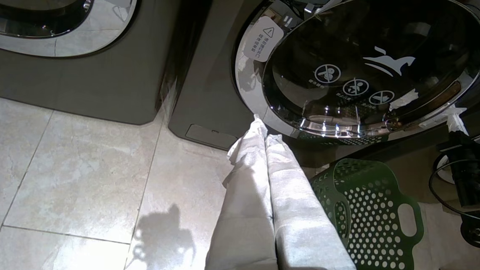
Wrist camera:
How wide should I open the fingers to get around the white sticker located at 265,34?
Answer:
2.2 inches.
